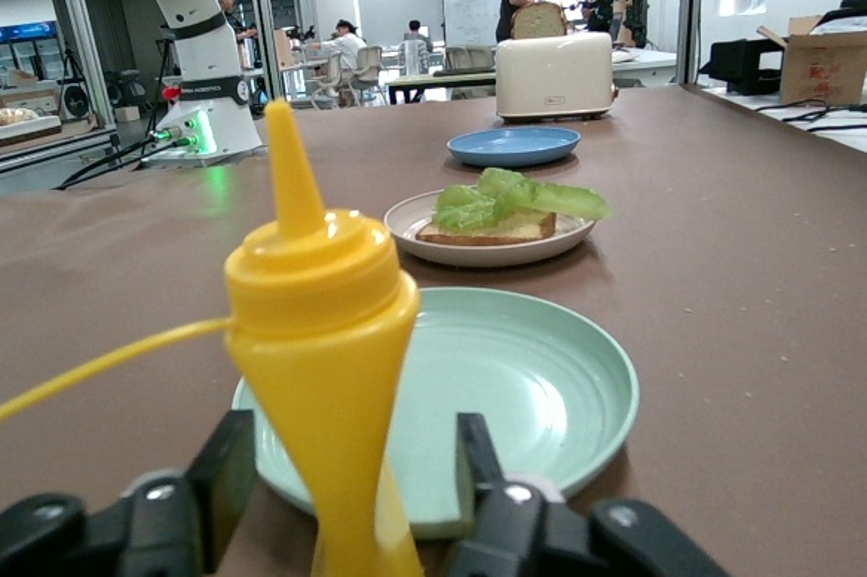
Find the depth of the plate near <515, 358>.
Answer: ~33 cm
Should the hand be moved left or right to match up with the plate near <515, 358>?
Answer: Right
Teleop check: in the wrist view, should I jog up or down to line up with the yellow squeeze bottle near <324, 301>, and how far?
Answer: 6 cm up
